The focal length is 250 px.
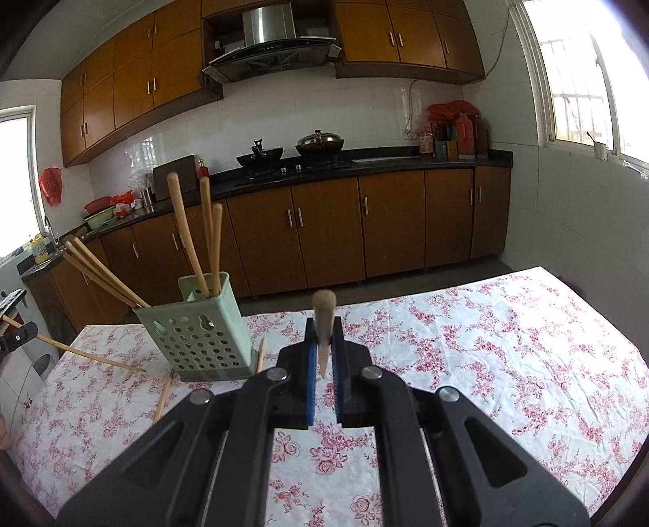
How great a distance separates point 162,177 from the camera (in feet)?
5.323

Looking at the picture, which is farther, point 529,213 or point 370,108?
point 370,108

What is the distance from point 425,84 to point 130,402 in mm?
2396

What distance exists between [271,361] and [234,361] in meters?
0.061

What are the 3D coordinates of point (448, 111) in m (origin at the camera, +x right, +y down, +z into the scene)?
(0.943, -1.156, 1.449)

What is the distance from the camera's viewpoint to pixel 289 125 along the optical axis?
1630mm

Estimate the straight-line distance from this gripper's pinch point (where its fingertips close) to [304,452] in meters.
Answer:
0.181

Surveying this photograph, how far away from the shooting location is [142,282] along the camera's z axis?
1474 millimetres

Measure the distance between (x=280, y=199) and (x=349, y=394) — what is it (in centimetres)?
133.8

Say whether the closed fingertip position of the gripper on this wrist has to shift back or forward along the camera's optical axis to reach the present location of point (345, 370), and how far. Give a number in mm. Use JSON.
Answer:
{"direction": "back", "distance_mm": 48}

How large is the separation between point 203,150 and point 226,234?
2.757ft

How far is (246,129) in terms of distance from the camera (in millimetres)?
1612

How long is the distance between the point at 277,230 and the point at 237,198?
297 millimetres

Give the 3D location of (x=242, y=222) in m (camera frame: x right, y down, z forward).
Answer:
(-0.462, -0.240, 1.364)

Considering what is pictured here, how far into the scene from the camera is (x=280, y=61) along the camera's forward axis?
4.054ft

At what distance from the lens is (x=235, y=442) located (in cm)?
4.9

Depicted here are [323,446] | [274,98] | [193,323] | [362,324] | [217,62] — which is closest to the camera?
[323,446]

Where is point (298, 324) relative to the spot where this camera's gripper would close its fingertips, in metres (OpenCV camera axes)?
(-0.043, 0.065, 0.280)

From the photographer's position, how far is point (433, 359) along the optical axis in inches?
11.82

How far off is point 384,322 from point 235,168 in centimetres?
175.5

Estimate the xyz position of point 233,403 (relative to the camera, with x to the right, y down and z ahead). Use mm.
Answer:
(-30, 47, 71)

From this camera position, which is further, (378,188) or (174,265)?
(174,265)

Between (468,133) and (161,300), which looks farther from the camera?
(161,300)

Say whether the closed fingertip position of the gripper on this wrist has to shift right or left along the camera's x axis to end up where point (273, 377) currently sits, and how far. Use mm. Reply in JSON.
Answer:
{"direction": "left", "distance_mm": 18}

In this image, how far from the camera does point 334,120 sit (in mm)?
1638

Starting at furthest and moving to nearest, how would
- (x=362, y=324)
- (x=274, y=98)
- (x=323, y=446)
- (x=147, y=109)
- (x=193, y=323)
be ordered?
(x=274, y=98) > (x=147, y=109) > (x=362, y=324) > (x=193, y=323) > (x=323, y=446)

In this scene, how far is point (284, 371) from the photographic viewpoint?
80 mm
